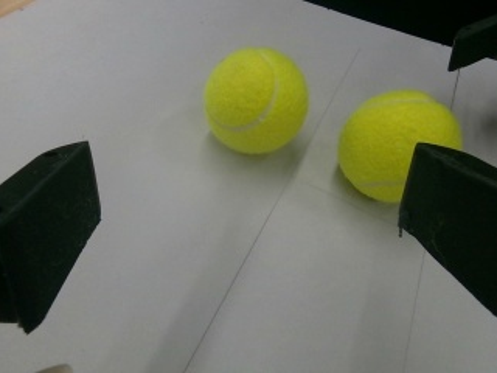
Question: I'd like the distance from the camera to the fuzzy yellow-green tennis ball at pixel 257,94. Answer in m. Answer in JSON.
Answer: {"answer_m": 0.187}

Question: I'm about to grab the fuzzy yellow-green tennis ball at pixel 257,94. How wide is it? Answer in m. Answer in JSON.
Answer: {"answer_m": 0.061}

